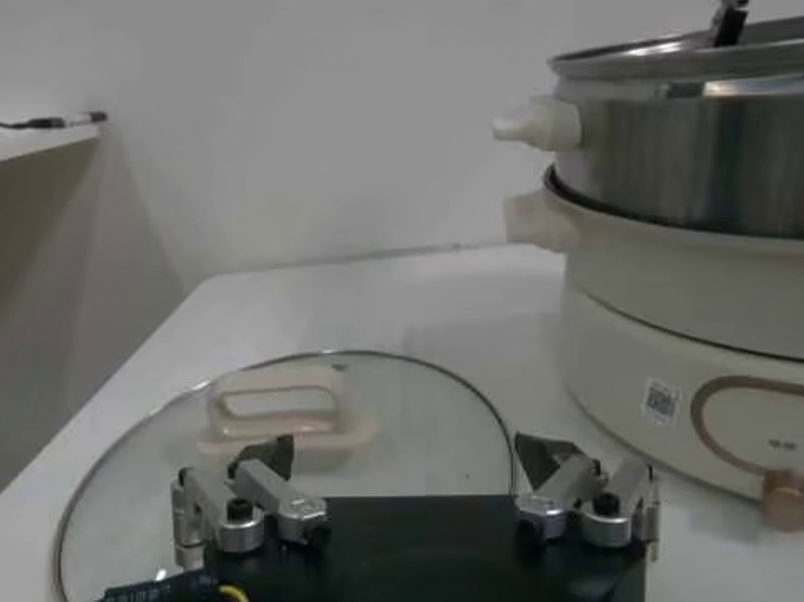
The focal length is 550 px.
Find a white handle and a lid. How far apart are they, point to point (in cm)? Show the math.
White handle: at (283, 380), depth ≈ 32.7 cm
Lid: at (436, 449), depth ≈ 35.4 cm
Difference across the image ≈ 10.5 cm
Depth difference = 35.4 - 32.7 = 2.7 cm
Distance = √(difference across the image² + depth difference²) = √(10.5² + 2.7²) = 10.8 cm
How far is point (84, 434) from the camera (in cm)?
42.6
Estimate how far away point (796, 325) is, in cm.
23.2
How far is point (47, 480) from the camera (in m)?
0.379
